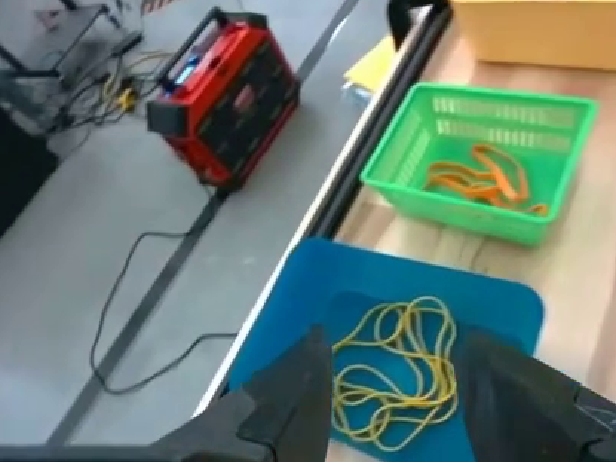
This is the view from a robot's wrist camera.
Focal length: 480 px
* **Euclidean distance to the blue basket at x=422, y=339 from fingertips:** 25.6 centimetres
* **hand move to the yellow-orange basket at x=570, y=27:** Right: 17.0 centimetres, up: 10.3 centimetres, forward: 34.2 centimetres
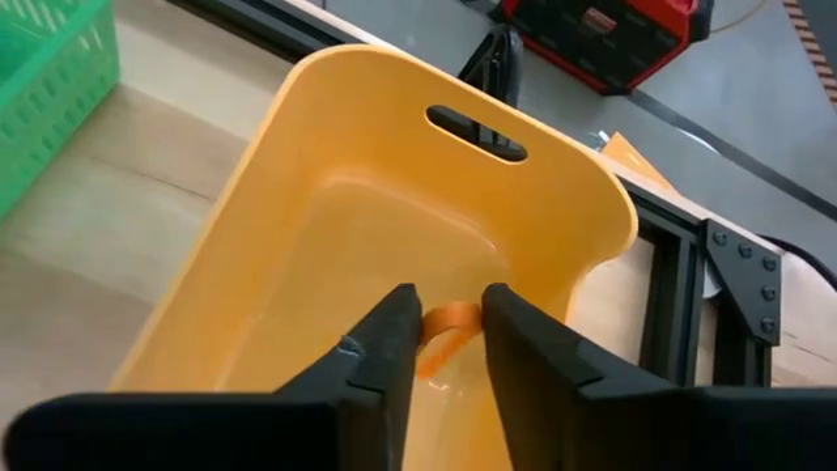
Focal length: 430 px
* **Euclidean distance to the yellow-orange basket at x=341, y=196 from fingertips:** 12.2 centimetres
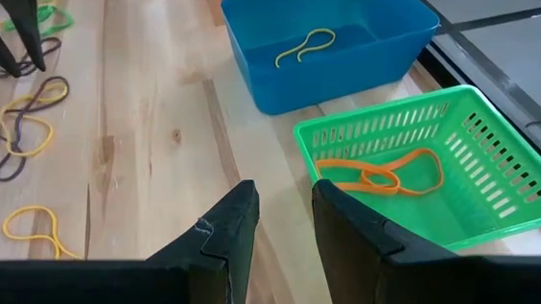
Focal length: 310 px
* **Euclidean distance to the green basket at x=491, y=165 from fingertips:** 20.7 centimetres
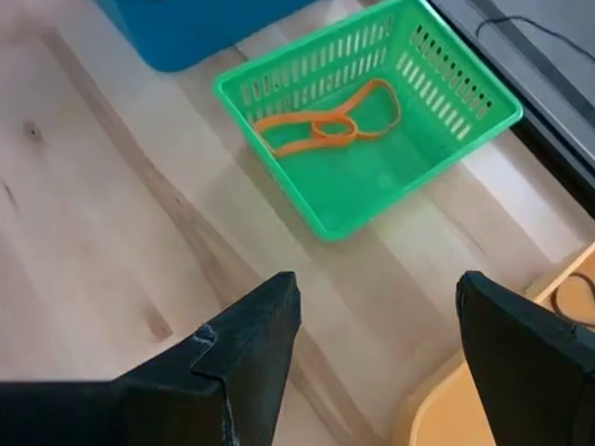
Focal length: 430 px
* **Euclidean distance to the green basket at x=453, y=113 from fingertips:** 21.8 centimetres
